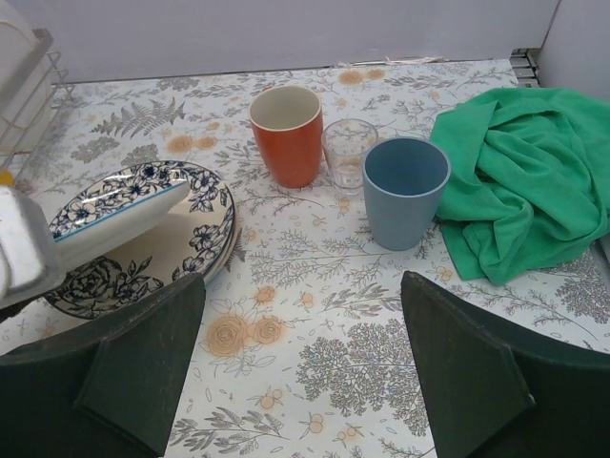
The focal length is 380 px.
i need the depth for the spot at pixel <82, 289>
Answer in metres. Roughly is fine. 0.38m.
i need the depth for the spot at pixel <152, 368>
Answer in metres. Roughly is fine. 0.10m.
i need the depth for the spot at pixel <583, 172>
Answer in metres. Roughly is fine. 0.34m.
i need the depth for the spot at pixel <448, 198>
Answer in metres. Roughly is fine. 0.39m.
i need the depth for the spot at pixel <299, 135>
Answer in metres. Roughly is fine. 0.39m.
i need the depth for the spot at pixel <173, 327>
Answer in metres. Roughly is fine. 0.12m.
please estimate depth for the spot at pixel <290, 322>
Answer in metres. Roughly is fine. 0.37m.
